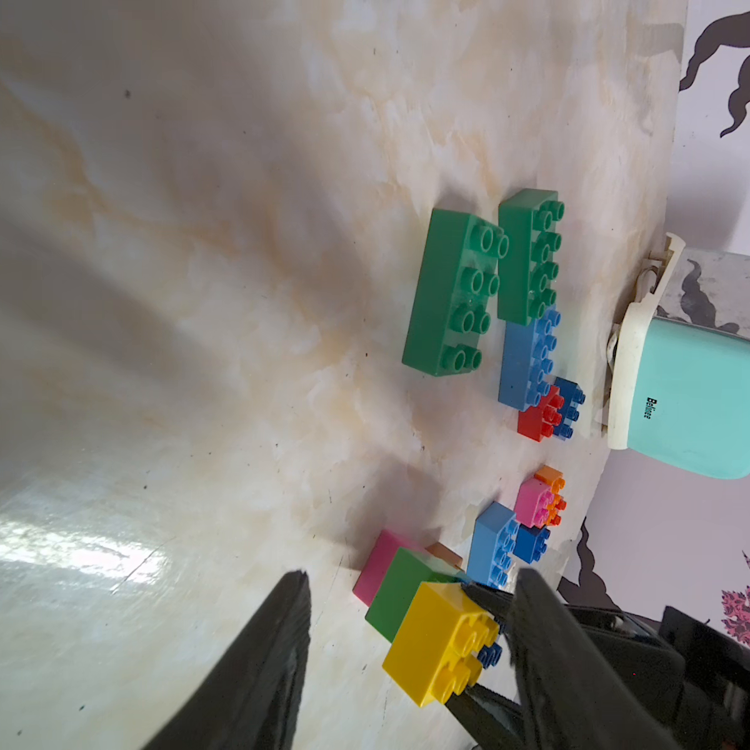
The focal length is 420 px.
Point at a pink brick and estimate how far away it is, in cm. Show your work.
Location: (391, 540)
Edges: (353, 592), (403, 537)
Size in pixels = sqrt((403 - 353)^2 + (592 - 537)^2) = 74 px
Actual size: about 3.5 cm
Distance = focal length * actual size / size in pixels = 420 * 3.5 / 74 = 19.9 cm
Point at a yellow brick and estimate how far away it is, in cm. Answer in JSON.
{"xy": [432, 665], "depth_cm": 14.7}
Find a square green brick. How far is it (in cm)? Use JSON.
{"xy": [416, 569], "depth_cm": 18.0}
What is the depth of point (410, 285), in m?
0.171
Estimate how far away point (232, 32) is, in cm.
9.4
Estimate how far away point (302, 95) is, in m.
0.112
